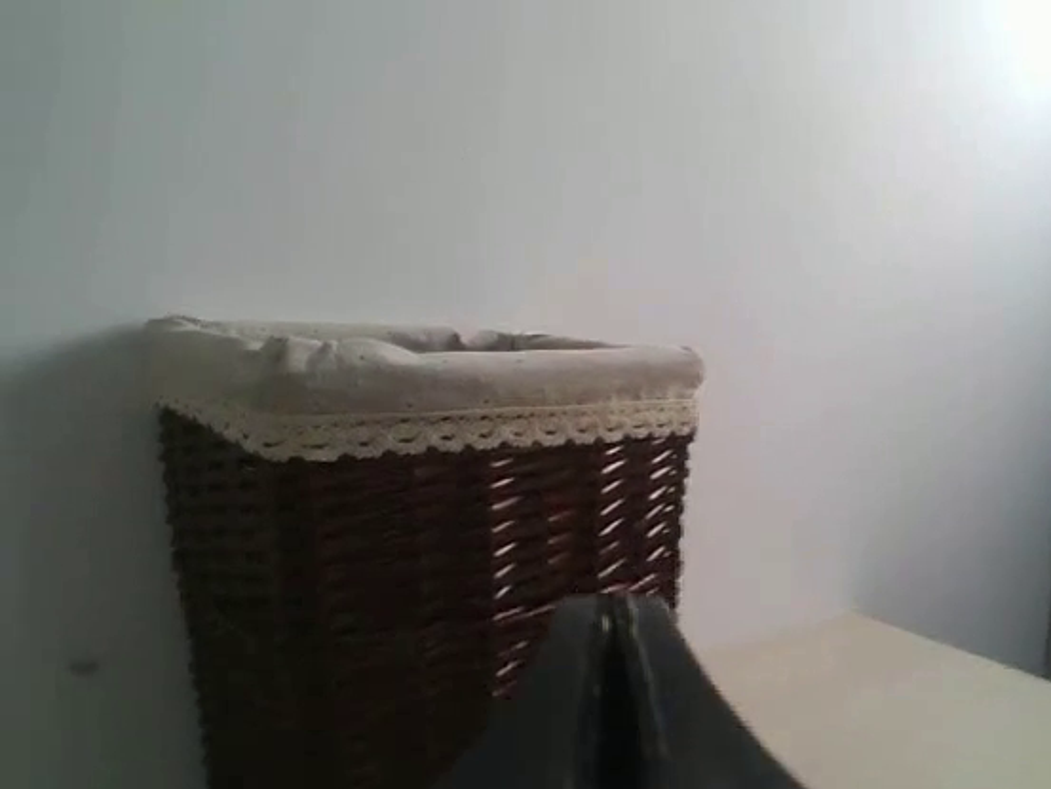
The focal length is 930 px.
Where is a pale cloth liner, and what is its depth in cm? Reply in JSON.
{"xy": [310, 390], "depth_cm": 46.5}
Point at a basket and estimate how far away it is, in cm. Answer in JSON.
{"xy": [390, 499], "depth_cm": 50.4}
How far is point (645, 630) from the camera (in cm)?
10.4
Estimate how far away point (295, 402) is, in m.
0.463
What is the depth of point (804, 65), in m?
1.007
